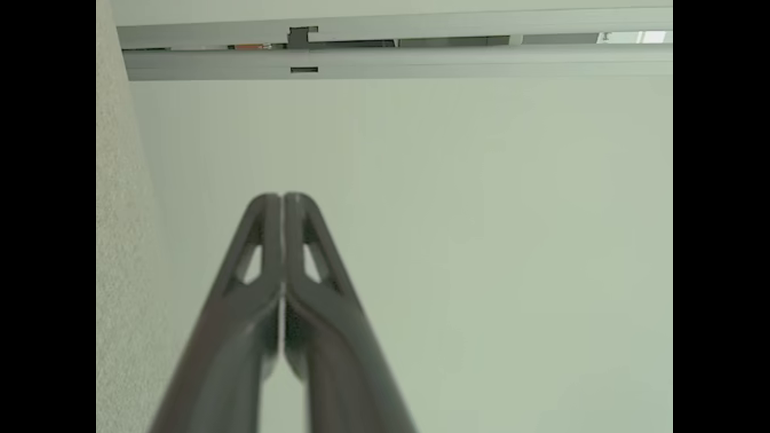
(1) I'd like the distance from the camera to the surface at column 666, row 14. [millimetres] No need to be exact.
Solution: 696 millimeters
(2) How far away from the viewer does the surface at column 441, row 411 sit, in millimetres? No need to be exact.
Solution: 1121 millimeters
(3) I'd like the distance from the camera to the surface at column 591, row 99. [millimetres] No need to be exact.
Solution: 750 millimeters
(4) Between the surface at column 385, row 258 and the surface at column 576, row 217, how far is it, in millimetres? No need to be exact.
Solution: 274 millimeters
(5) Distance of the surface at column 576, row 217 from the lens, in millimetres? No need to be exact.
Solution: 861 millimeters
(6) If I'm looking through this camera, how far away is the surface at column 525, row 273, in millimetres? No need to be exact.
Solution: 919 millimeters
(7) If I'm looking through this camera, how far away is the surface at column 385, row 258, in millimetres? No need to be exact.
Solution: 882 millimeters
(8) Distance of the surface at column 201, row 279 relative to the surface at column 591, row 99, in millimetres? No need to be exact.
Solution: 616 millimeters
